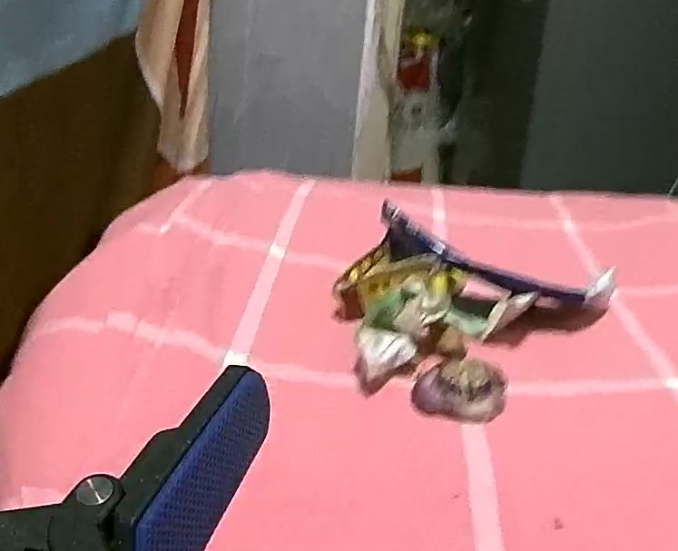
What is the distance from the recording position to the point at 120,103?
402mm

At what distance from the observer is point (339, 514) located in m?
0.19

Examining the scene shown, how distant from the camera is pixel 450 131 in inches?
65.86

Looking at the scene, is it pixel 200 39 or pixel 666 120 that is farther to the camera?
pixel 666 120

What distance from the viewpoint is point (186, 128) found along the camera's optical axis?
576 mm

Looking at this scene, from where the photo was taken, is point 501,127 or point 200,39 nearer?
point 200,39

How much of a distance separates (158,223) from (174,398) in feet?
0.49

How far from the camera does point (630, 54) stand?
1.03 m

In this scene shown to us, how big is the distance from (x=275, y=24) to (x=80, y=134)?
43.0 centimetres

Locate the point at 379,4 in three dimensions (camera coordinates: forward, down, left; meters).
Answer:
(0.682, -0.359, -0.040)

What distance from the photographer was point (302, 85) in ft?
2.39

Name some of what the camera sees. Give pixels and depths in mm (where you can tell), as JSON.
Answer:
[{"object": "pink checked table", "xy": [585, 508], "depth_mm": 182}, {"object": "dark blue wrapper", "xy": [495, 268]}, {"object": "grey fridge", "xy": [613, 54], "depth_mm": 1029}]

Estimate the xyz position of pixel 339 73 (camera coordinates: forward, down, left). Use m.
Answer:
(0.722, -0.270, 0.007)

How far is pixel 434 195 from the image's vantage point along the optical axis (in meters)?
0.46

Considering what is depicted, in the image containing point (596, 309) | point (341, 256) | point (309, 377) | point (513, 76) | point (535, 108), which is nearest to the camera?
point (309, 377)

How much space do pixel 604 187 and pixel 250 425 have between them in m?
1.27

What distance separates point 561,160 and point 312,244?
0.97 m

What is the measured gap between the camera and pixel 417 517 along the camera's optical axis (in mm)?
186
